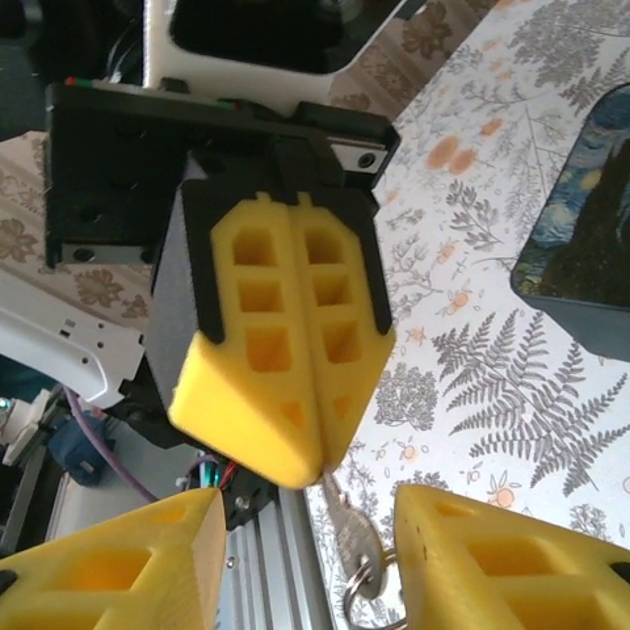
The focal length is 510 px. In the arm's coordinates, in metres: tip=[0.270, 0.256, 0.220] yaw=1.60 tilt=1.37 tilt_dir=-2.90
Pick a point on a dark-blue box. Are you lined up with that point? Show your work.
Dark-blue box: at (621, 197)
Going straight down, the gripper lands: right of the image
Offset right in the image ≈ 0.081 m (as if seen from straight overhead; perspective puts the point's pixel left of the landing spot)
Offset up in the image ≈ 0.163 m
Image right, in the arm's axes = (cos(yaw), sin(yaw)) = (cos(1.60), sin(1.60)) = (-0.029, 1.000)
Image up, in the arm's axes = (-sin(yaw), cos(yaw)) = (-1.000, -0.029)
Move = offset right × image right + offset up × image up = 0.081 × (-0.029, 1.000) + 0.163 × (-1.000, -0.029) = (-0.165, 0.076) m
New position = tip + move = (0.270, 0.256) + (-0.165, 0.076) = (0.105, 0.332) m
Length of the move = √((-0.165)² + 0.076²) = 0.182 m
Lined up (within 0.02 m)? 0.182 ≥ 0.02, so no
